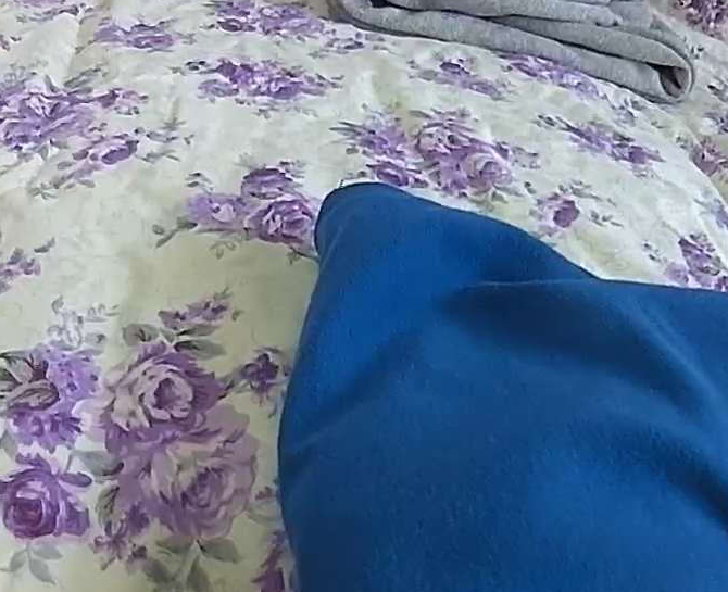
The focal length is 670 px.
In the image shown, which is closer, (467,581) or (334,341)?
(467,581)

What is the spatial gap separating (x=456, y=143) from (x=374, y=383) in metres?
0.165

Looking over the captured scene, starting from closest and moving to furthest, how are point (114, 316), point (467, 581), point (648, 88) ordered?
point (467, 581)
point (114, 316)
point (648, 88)

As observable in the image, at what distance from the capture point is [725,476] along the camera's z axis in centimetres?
9.1

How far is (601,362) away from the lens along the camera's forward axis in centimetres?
11.3

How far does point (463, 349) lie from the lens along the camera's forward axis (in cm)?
12.2

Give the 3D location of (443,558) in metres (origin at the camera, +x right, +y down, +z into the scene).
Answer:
(0.010, 0.035, 0.083)

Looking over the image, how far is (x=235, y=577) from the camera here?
4.39 inches

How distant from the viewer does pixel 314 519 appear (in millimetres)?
98

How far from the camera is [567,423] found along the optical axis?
0.099 m

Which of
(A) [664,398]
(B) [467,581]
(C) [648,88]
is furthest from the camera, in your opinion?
(C) [648,88]

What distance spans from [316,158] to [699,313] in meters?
0.151

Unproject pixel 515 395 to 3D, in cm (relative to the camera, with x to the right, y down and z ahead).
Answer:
(2.5, 1.6, 10.7)

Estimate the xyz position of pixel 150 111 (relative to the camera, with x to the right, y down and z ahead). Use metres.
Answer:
(-0.084, -0.073, 0.245)

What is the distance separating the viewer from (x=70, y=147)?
0.217m

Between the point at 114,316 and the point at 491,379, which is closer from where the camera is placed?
the point at 491,379

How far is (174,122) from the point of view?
0.240 m

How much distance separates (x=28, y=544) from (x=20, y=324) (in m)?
0.062

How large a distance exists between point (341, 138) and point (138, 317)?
0.123m

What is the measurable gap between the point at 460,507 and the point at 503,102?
0.844ft

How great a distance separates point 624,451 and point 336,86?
233 millimetres

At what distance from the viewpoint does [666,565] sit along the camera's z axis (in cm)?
8.0

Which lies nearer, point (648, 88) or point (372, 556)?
point (372, 556)
